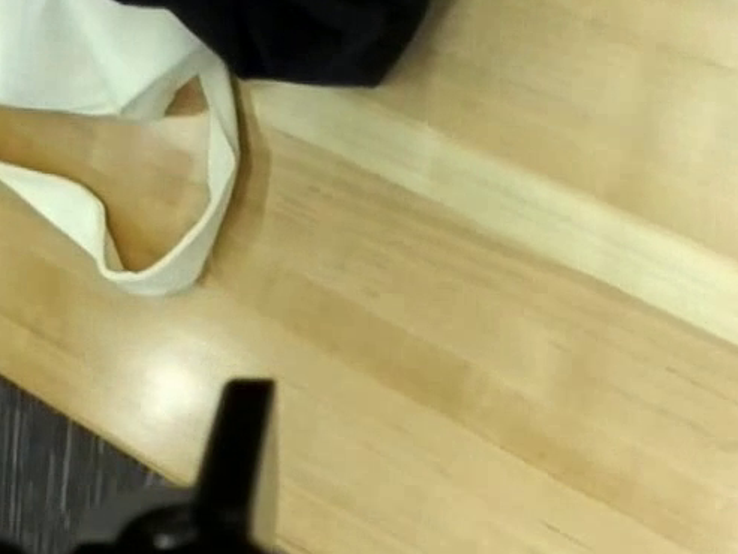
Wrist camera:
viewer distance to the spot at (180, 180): 471 millimetres
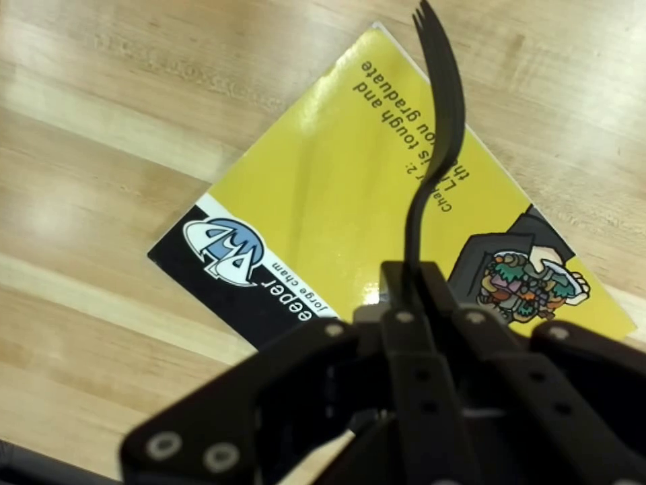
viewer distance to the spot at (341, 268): 294 millimetres
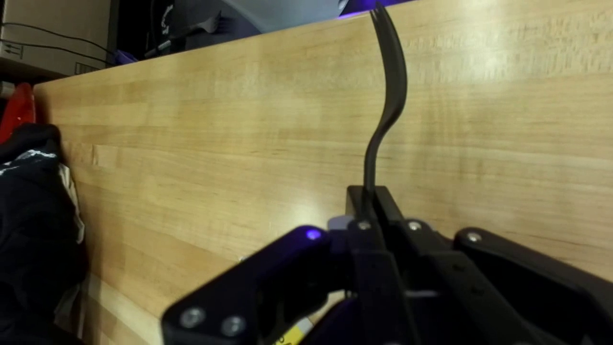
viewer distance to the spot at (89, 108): 492 millimetres
